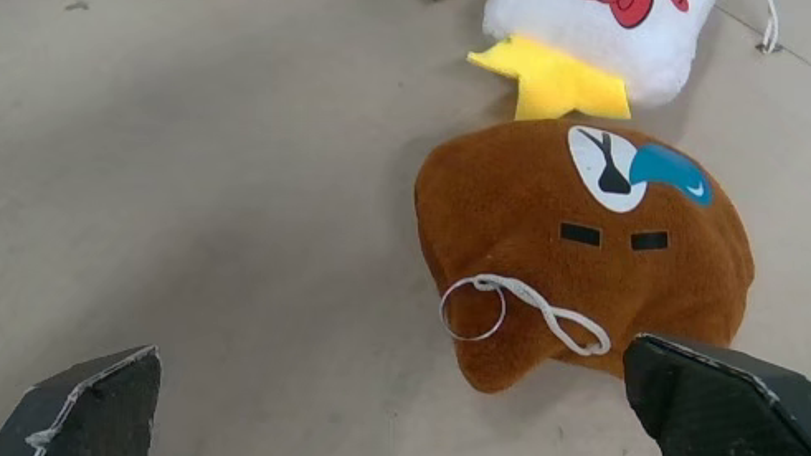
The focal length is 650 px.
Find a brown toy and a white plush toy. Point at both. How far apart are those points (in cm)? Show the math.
Brown toy: pixel (573, 237), depth ≈ 17.1 cm
White plush toy: pixel (597, 25), depth ≈ 21.8 cm
Difference across the image ≈ 8.0 cm
Depth difference = 21.8 - 17.1 = 4.7 cm
Total distance = sqrt(difference across the image^2 + depth difference^2) = sqrt(8.0^2 + 4.7^2) = 9.3 cm
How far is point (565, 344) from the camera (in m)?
0.171
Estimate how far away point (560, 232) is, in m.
0.171
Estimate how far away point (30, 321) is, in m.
0.192
